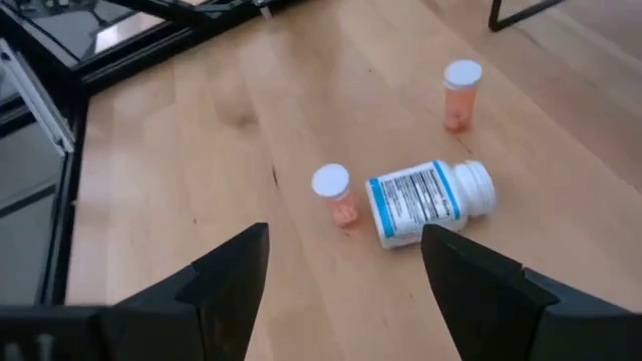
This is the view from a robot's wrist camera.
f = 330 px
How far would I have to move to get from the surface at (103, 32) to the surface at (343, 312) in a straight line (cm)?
59.5 cm
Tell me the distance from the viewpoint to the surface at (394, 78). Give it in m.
0.344 m
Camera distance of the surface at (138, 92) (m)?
0.457 m
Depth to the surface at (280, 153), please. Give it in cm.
33.2 cm
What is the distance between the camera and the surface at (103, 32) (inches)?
21.4 in
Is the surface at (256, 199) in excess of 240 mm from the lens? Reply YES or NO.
YES
